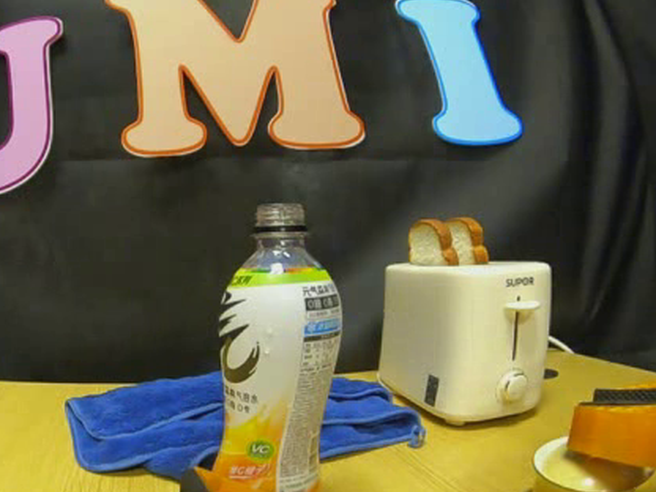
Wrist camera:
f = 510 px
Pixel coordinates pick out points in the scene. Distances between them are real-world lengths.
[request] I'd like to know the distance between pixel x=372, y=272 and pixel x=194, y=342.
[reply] Measured point to point, pixel x=372, y=272 and pixel x=194, y=342 are 27.3 cm apart.
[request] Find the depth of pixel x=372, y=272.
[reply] Pixel x=372, y=272 appears at a camera distance of 72.4 cm.
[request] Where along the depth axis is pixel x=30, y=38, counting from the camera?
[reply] Along the camera's viewing axis, pixel x=30, y=38 is 58.7 cm out.
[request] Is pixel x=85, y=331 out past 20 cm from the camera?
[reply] Yes.
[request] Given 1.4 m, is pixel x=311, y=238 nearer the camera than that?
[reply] Yes.
